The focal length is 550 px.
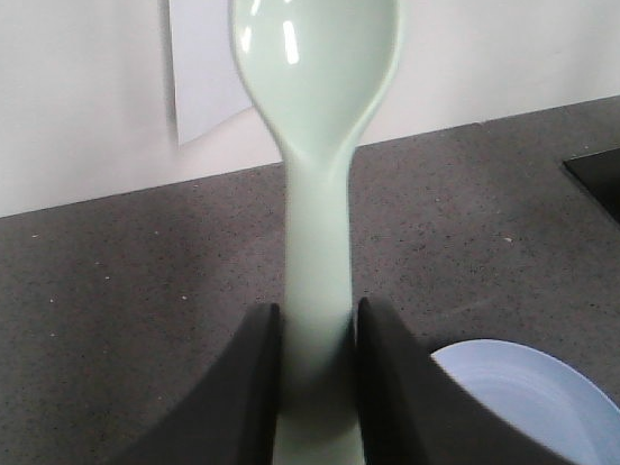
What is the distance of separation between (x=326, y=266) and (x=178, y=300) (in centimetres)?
44.1

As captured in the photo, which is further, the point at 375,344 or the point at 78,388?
the point at 78,388

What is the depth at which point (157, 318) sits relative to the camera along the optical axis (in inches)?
20.41

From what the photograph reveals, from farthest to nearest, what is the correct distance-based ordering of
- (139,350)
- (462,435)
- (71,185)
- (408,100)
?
(408,100) > (71,185) > (139,350) > (462,435)

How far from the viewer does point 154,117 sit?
1.792ft

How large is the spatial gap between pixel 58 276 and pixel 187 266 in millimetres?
118

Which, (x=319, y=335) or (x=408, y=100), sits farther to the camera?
(x=408, y=100)

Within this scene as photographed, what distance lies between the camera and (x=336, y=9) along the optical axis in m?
0.127

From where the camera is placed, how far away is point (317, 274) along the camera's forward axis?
0.371 ft

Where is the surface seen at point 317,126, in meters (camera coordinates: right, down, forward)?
(0.002, -0.024, 0.124)

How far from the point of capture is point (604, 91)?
802 mm

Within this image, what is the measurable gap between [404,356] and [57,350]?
46.8cm

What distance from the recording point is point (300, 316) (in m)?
0.108

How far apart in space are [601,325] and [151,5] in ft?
1.709

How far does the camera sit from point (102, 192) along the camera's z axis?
0.597 meters

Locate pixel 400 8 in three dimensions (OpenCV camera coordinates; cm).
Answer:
(2.1, -5.2, 12.5)

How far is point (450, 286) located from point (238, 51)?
19.10 inches

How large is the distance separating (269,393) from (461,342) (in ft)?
1.586

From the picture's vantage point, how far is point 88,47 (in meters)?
0.465

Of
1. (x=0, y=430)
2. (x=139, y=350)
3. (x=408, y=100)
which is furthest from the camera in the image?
(x=408, y=100)

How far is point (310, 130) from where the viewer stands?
12.4 cm

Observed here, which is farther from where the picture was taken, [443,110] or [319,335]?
[443,110]

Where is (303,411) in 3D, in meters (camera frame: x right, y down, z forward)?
(-0.001, 0.024, 0.077)
